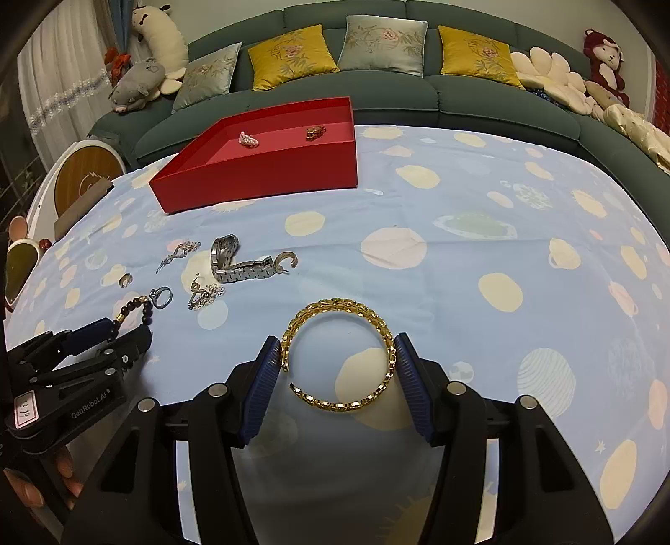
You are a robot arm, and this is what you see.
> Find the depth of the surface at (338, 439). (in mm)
The camera is 107 mm from the surface at (338, 439).
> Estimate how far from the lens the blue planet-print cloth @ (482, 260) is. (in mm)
I'd say 168 mm.
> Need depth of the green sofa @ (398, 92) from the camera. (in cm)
Maybe 72 cm.
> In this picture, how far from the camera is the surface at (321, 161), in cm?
Looks like 22 cm.
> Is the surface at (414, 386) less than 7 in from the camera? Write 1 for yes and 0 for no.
1
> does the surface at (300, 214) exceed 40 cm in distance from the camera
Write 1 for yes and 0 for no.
0
